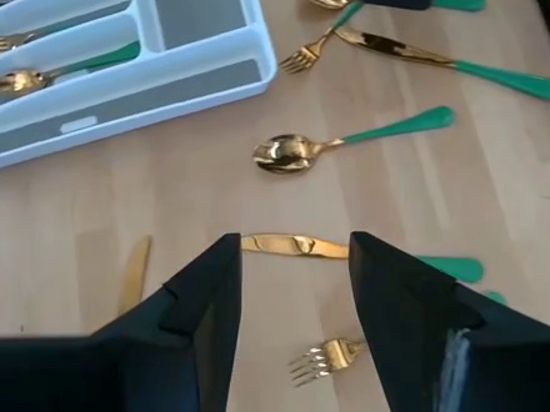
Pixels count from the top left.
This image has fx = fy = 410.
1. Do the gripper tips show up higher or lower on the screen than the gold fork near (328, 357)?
higher
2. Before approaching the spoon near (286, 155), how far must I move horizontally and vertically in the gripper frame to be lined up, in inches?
0.6 in right and 2.3 in down
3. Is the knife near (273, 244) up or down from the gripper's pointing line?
down
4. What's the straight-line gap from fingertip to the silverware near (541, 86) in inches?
about 16.0 in
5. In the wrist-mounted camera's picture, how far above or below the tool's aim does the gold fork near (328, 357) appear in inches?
8.7 in down
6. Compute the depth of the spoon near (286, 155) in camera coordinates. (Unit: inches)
about 15.8 in
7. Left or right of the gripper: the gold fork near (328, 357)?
right
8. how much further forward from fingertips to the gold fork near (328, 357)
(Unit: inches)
about 7.7 in
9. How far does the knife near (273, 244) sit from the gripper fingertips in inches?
about 11.4 in
